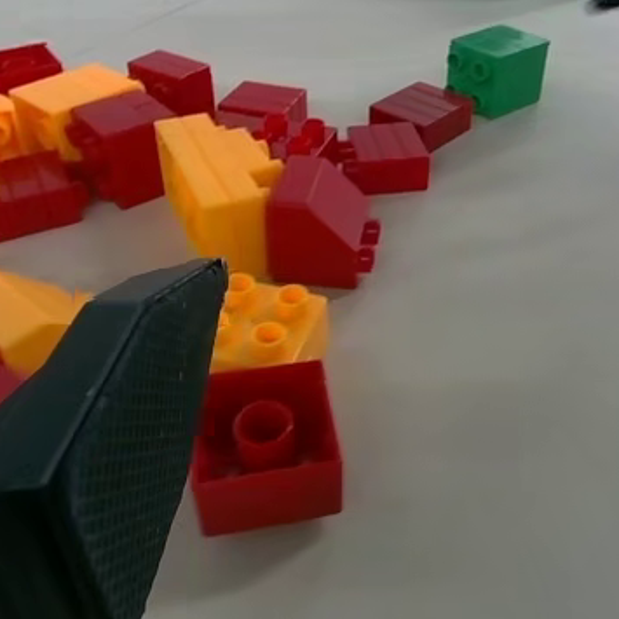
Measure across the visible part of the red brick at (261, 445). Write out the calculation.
True size ~ 3.1 cm
Opposite edges: (248, 370), (275, 523)
Size in pixels = sqrt((275 - 248)**2 + (523 - 370)**2) = 155 px
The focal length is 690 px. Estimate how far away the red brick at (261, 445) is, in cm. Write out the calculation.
Distance = focal length * true size / size in pixels = 690 * 3.1 / 155 = 13.8 cm
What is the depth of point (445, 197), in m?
0.253
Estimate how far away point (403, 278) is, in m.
0.210
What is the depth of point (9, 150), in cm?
25.1
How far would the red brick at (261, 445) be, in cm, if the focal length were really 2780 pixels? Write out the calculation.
Distance = focal length * true size / size in pixels = 2780 * 3.1 / 155 = 55.6 cm
